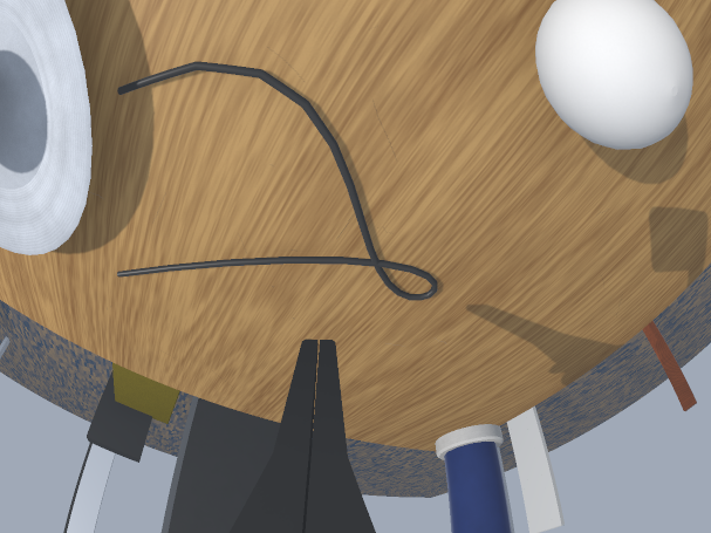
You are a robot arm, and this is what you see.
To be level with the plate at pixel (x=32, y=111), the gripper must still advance 6 centimeters.
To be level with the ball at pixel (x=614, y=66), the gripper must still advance 1 centimeter.
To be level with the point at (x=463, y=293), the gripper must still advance 7 centimeters.
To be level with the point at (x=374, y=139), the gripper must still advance 7 centimeters.
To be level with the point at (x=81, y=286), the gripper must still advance 6 centimeters.
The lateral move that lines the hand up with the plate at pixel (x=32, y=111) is 16 centimeters left.
